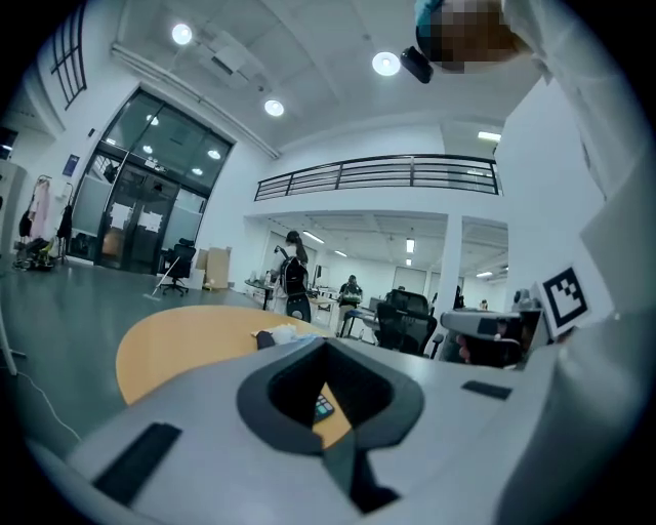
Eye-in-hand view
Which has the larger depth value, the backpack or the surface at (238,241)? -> The surface at (238,241), it's more distant.
